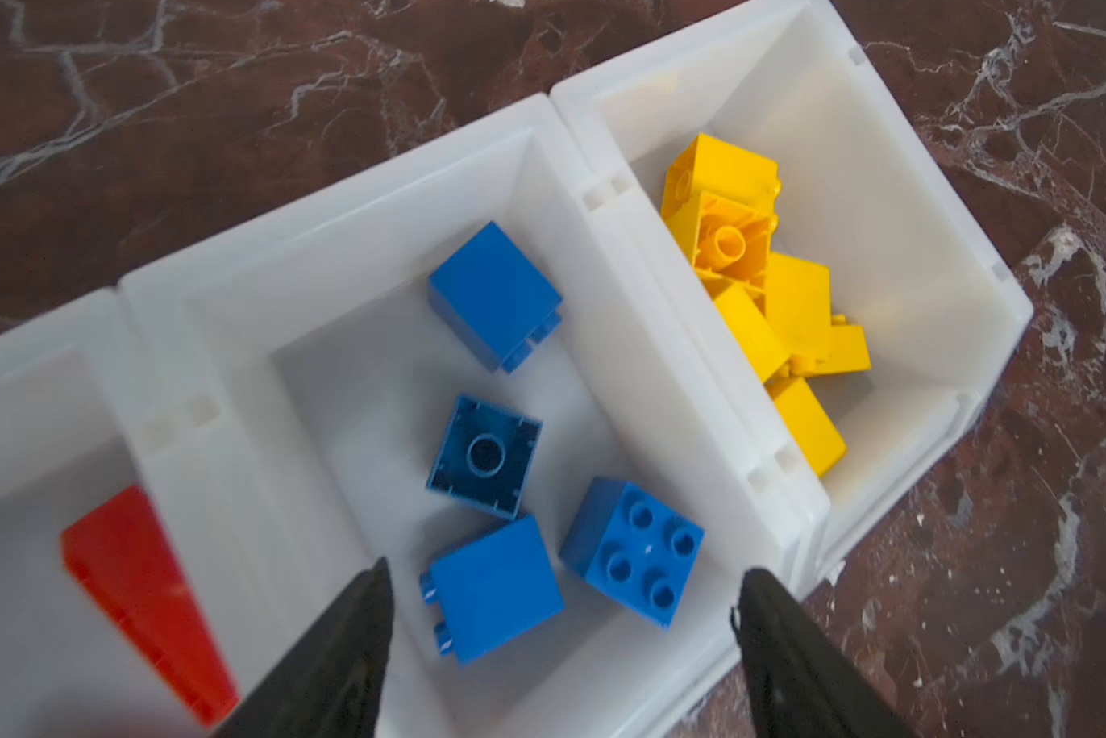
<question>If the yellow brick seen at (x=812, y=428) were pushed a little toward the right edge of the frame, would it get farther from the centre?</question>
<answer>yes</answer>
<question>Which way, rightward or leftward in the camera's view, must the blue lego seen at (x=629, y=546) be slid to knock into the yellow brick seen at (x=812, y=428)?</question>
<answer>rightward</answer>
